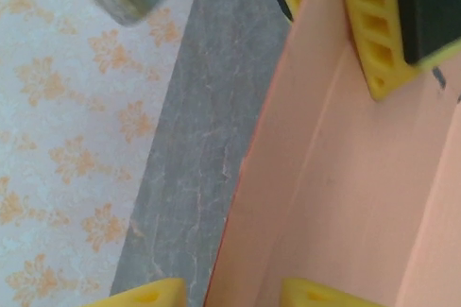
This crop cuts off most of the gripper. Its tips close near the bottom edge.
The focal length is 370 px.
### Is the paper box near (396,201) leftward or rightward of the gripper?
right

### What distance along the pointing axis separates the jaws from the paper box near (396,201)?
about 7.2 centimeters

